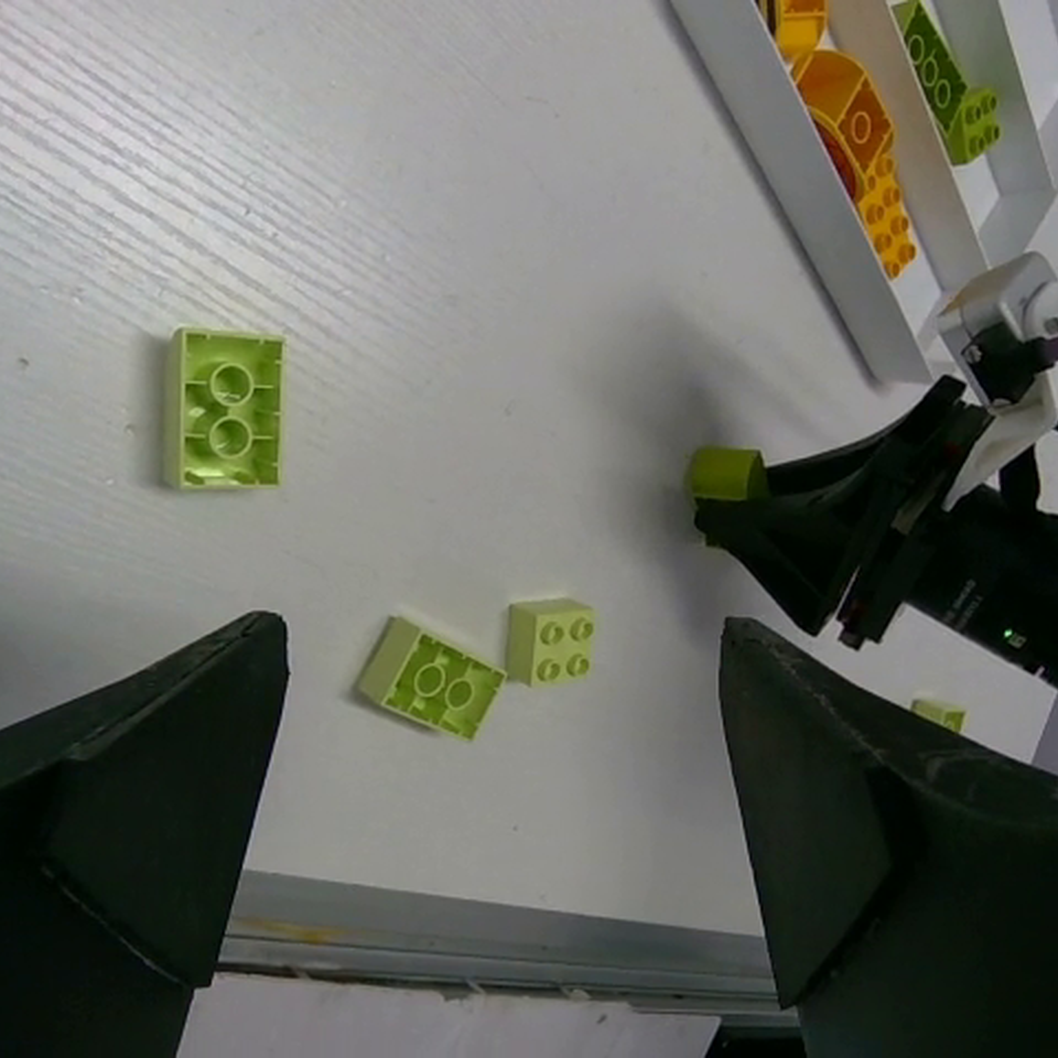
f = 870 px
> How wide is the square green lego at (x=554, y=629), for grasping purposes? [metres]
0.036 meters
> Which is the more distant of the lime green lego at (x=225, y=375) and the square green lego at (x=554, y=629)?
the square green lego
